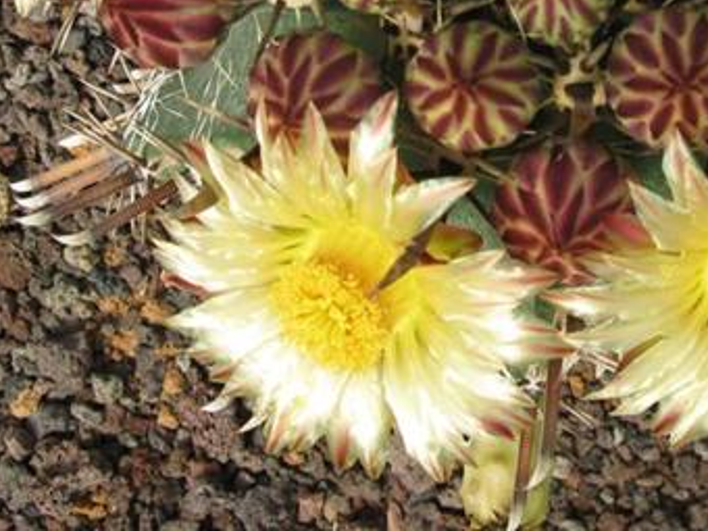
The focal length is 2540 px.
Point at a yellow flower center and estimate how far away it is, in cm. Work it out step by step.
Position in the image: (344, 296)
Edge pixels: (330, 367), (359, 223)
Size in pixels = √((359 − 330)² + (367 − 223)²) = 147 px
Physical size ≈ 2.0 cm
Depth = focal length × physical size ÷ size in pixels = 2540 × 2.0 ÷ 147 = 34.6 cm
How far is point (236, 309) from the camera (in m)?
0.345
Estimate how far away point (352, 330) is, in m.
0.338
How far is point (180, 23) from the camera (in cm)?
34.9
